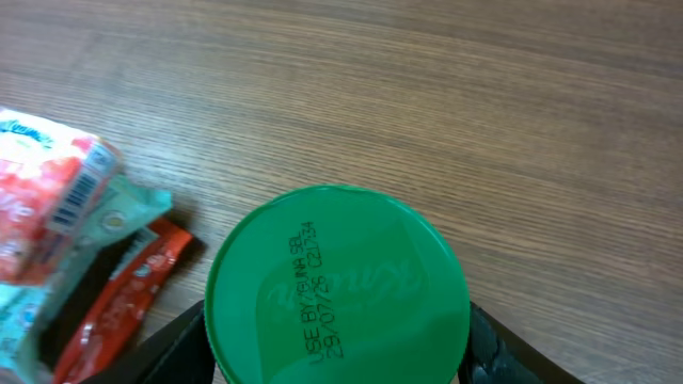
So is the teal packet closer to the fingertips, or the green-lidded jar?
green-lidded jar

